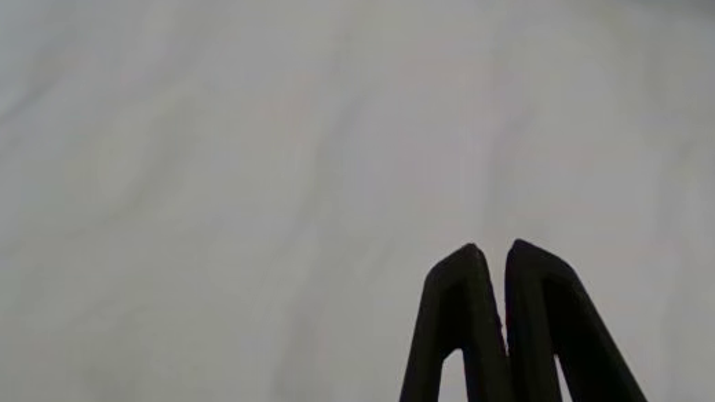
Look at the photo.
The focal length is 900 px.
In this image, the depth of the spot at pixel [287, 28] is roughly 15.6 in.
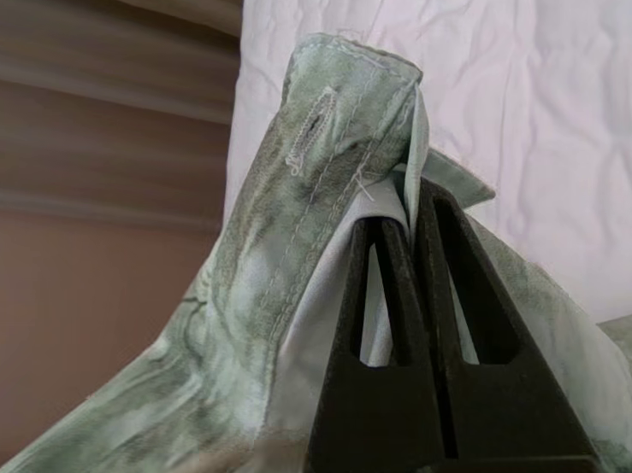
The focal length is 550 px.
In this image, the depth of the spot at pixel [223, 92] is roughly 58.8 in.
